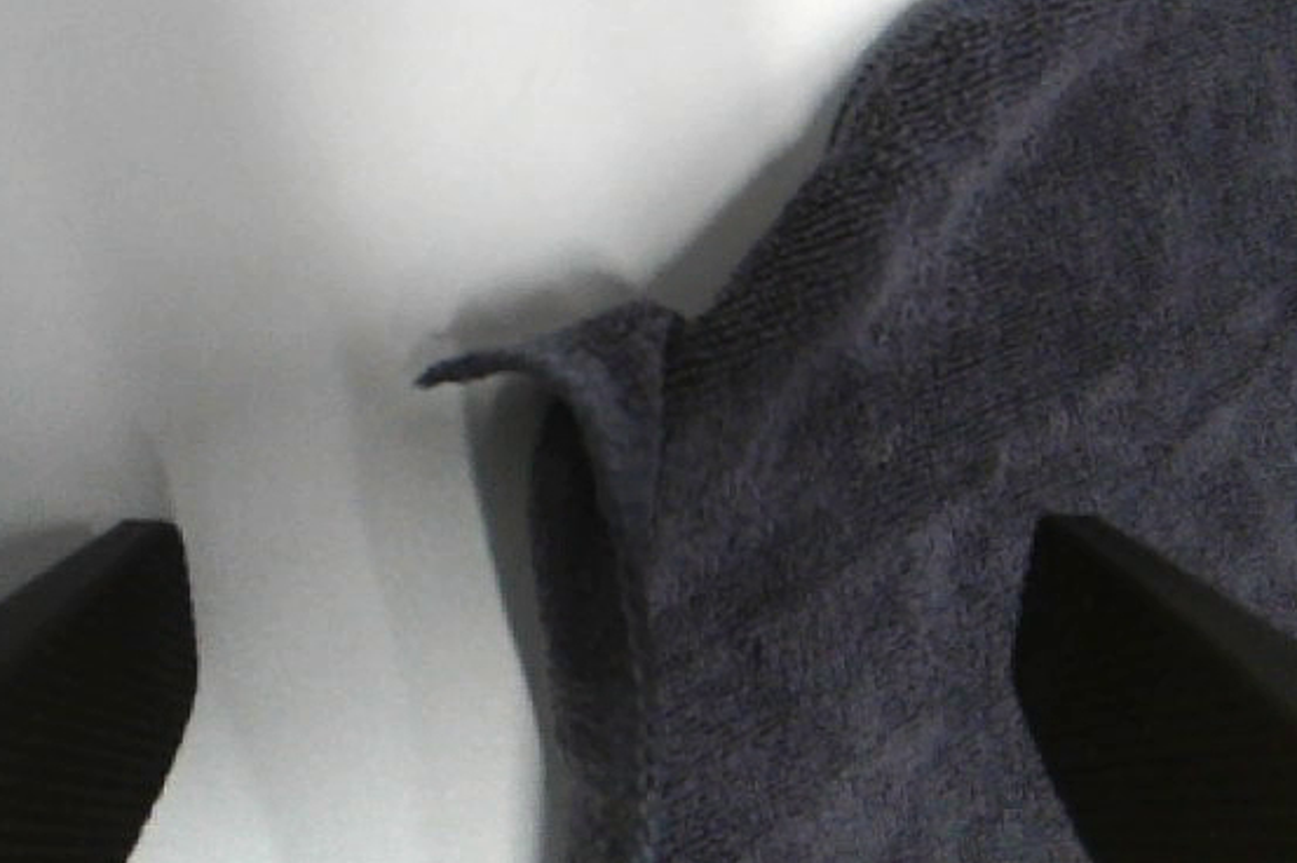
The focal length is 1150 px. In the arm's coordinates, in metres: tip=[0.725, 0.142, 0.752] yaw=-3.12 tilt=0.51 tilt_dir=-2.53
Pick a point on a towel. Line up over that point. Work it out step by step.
Towel: at (613, 397)
Going straight down, the gripper lands at: (519, 539)
Offset right in the picture ≈ 0.005 m
Offset up in the picture ≈ 0.020 m
Picture right, in the arm's axes = (cos(yaw), sin(yaw)) = (cos(-3.12), sin(-3.12)) = (-1.000, -0.022)
Picture up, in the arm's axes = (-sin(yaw), cos(yaw)) = (0.022, -1.000)
Move = offset right × picture right + offset up × picture up = 0.005 × (-1.000, -0.022) + 0.020 × (0.022, -1.000) = (-0.005, -0.020) m
Target = tip + move = (0.725, 0.142) + (-0.005, -0.020) = (0.720, 0.122) m
Distance to move = √((-0.005)² + (-0.020)²) = 0.021 m
Lined up already (within 0.02 m)? 0.021 ≥ 0.02, so no
